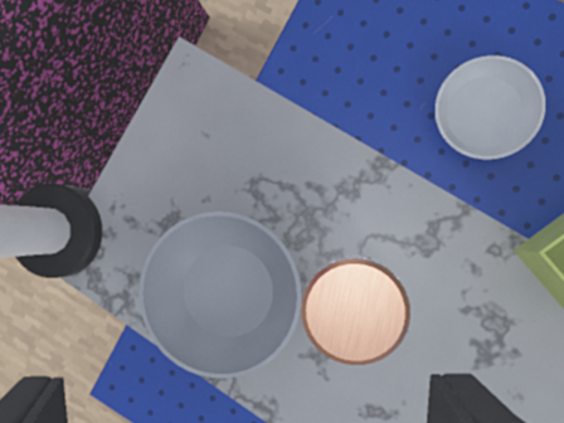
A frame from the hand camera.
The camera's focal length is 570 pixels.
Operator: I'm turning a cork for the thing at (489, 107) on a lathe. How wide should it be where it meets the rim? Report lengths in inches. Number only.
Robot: 3.0
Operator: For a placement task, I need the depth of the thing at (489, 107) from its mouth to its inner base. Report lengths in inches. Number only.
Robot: 0.7
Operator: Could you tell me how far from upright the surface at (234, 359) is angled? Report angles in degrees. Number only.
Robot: 35
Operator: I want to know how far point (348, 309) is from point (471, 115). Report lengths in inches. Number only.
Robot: 8.2
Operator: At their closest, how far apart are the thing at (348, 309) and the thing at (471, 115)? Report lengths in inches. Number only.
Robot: 4.2
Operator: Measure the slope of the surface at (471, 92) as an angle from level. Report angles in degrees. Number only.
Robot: 0
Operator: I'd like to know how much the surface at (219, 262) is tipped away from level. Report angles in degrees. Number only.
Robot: 0
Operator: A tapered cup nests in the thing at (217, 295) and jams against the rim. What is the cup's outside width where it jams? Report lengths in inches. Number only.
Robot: 5.3
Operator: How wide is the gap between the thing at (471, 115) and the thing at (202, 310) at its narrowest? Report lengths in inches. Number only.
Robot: 6.1
